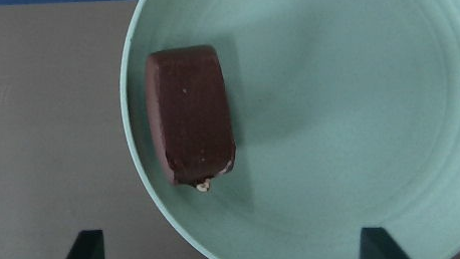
Q1. In this gripper-camera shot, is the dark reddish-brown bun positioned more than 90mm from the fingertips, measured point to point?
A1. No.

Q2. Would a 45mm forward shift leave the gripper's fingertips beyond the pale green plate at x=351, y=84?
A2. No.

Q3. left or right: which way does the pale green plate at x=351, y=84 go to reach the dark reddish-brown bun?
A3. Left.

Q4. Considering only vertical motion in the image, which direction moves the gripper toward the pale green plate at x=351, y=84?
A4. Up.

